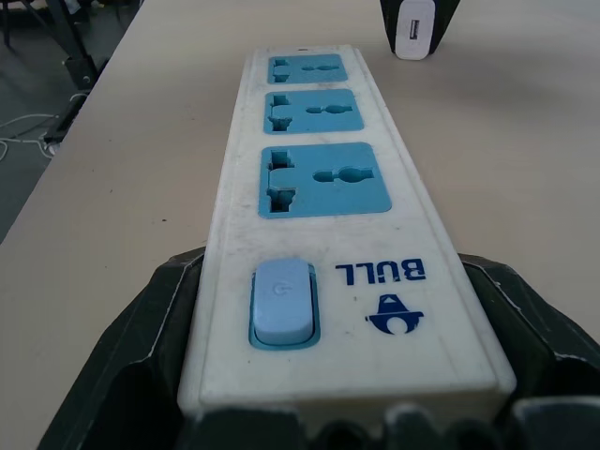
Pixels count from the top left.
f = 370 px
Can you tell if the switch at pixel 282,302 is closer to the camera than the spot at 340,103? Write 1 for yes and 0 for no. 1
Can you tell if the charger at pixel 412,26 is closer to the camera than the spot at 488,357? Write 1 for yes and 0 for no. 0
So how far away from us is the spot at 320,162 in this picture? 10.4 cm
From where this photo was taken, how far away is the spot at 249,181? 9.9 cm
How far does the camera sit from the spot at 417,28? 23.1 cm
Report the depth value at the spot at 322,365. 6.1 cm
